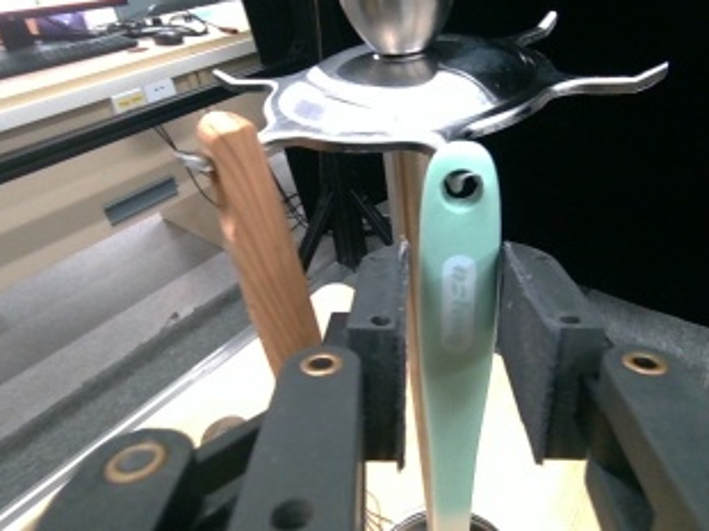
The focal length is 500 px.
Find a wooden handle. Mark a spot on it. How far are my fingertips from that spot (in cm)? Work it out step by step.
Where the fingertips would meet: at (446, 290), depth ~ 11.4 cm
Wooden handle: at (256, 233), depth ~ 13.0 cm
Forward = object depth - fingertip depth = 13.0 - 11.4 = 1.6 cm
Right of the fingertips ~ -4.8 cm
Down from the fingertips ~ -1.4 cm
Distance = sqrt(forward**2 + right**2 + down**2) = sqrt(1.6**2 + (-4.8)**2 + (-1.4)**2) = 5.2 cm
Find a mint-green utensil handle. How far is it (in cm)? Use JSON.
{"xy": [459, 327], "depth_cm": 11.7}
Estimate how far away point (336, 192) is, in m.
1.455
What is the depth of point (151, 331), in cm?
147.5
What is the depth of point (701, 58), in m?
0.902
